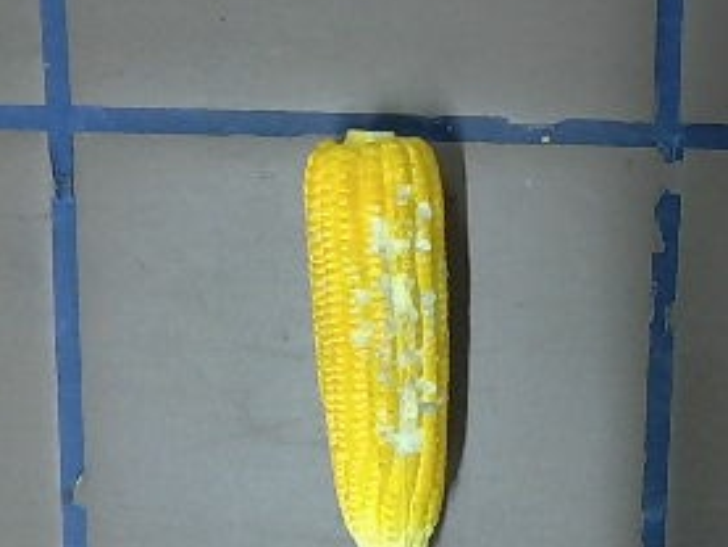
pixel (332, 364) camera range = 46.0 cm
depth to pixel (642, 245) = 47.2 cm
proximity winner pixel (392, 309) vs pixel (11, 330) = Pixel (392, 309)
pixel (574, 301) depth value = 48.2 cm
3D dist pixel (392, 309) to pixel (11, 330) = 17.0 cm
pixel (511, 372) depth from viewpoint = 49.2 cm
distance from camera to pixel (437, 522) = 50.9 cm
